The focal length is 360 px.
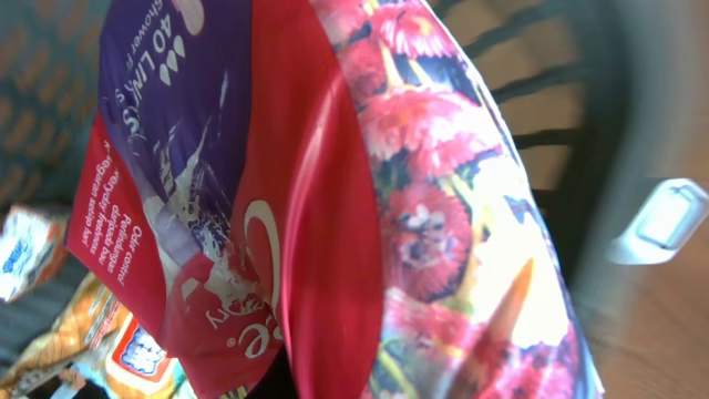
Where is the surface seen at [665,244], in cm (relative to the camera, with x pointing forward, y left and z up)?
(50.4, -43.8, -6.2)

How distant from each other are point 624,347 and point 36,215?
29.99 inches

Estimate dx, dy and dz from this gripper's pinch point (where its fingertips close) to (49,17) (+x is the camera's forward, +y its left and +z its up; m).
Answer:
(0.103, 0.169, 0.136)

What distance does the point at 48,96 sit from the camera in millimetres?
232

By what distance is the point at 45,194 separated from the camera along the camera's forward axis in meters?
0.273

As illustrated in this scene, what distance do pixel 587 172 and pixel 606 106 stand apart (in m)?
0.032

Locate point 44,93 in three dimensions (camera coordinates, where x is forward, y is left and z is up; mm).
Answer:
(228, 199, 68)

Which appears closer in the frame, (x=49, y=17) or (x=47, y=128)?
(x=49, y=17)

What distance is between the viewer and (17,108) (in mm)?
213

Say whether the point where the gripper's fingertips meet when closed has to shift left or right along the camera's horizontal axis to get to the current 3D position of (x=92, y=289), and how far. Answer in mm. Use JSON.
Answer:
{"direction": "left", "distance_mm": 214}

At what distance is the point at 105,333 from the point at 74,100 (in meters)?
0.178

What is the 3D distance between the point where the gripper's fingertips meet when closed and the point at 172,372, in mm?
259

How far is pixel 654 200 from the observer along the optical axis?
477mm

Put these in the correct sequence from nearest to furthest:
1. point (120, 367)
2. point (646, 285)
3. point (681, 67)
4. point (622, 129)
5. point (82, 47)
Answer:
point (622, 129), point (82, 47), point (120, 367), point (681, 67), point (646, 285)

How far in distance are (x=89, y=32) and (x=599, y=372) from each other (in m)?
0.743

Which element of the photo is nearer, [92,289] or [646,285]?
[92,289]

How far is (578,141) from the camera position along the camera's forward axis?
171mm

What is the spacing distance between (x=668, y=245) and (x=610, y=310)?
5.18 inches

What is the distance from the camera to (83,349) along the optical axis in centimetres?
27.7

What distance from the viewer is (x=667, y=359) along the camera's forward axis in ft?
2.013

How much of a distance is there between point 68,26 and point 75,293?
20.5cm

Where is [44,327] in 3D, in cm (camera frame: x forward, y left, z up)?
(28.2, 24.6, -10.0)

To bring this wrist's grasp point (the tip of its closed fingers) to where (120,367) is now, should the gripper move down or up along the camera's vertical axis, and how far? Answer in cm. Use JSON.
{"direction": "down", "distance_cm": 9.3}

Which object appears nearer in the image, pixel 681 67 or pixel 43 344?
pixel 43 344

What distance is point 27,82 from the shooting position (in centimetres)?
21.0

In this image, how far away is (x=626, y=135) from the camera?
15.9 centimetres

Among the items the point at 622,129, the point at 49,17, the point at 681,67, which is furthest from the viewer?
the point at 681,67
